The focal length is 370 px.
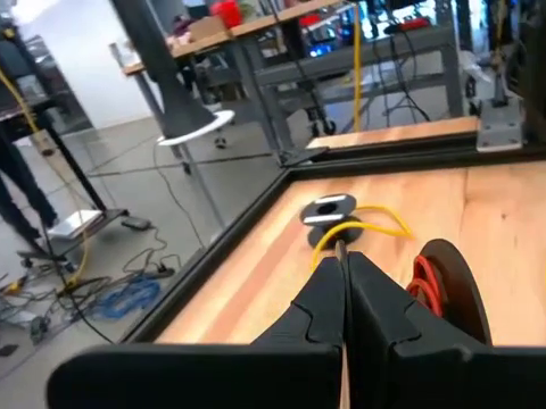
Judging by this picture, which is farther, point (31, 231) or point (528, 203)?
point (31, 231)

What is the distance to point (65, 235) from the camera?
253.5 cm

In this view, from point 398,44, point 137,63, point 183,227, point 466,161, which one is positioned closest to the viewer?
point 466,161

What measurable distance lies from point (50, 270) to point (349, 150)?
2568 millimetres

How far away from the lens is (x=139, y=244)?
2.436m

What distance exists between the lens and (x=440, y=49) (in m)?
1.752

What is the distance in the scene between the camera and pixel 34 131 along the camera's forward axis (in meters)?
2.288

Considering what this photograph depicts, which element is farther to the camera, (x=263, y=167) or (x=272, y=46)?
(x=263, y=167)

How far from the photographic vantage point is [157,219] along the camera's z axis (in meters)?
2.695

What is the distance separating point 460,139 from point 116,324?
170.8 centimetres

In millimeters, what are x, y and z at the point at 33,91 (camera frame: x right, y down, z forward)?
(-1356, -645, 2241)

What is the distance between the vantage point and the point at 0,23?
2119 millimetres

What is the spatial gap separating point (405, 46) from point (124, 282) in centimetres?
191.2

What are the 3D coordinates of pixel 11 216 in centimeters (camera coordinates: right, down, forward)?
(-160.3, 7.5, 243.6)

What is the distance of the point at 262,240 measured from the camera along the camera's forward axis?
0.475 m

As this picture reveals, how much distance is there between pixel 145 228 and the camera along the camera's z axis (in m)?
2.612

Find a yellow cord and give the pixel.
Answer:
[366,225]

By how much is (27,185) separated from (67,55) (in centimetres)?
346.9
